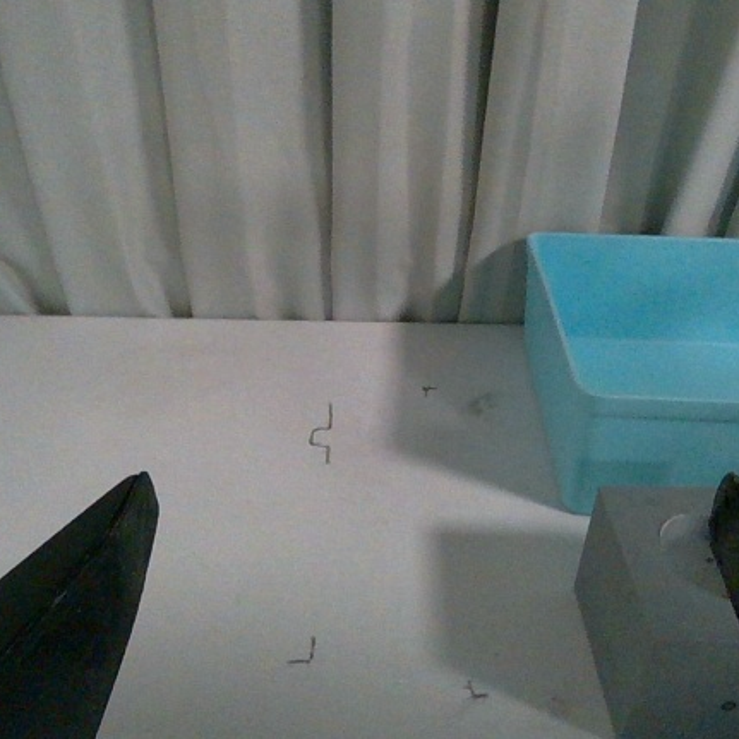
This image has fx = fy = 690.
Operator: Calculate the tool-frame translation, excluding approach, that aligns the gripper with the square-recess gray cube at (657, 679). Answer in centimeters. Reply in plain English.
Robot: Shift 12 cm right and 20 cm down.
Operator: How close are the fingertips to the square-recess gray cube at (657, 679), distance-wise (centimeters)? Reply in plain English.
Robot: 26 cm, roughly.
